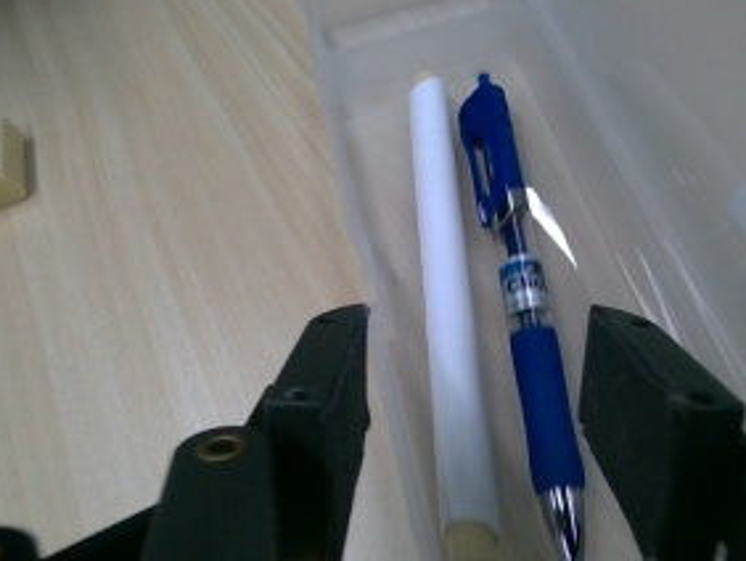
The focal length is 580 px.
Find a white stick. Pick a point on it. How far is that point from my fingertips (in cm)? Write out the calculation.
Where the fingertips would meet: at (465, 340), depth ≈ 11.2 cm
White stick: at (464, 464), depth ≈ 12.4 cm
Forward = object depth - fingertip depth = 12.4 - 11.2 = 1.2 cm
Right of the fingertips ≈ 0.1 cm
Down from the fingertips ≈ 2.8 cm
Distance = √(forward² + right² + down²) = √(1.2² + 0.1² + 2.8²) = 3.0 cm
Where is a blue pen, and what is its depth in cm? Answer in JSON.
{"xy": [485, 112], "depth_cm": 17.5}
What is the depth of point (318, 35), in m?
0.221
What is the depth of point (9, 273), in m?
0.185
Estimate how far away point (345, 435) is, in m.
0.078
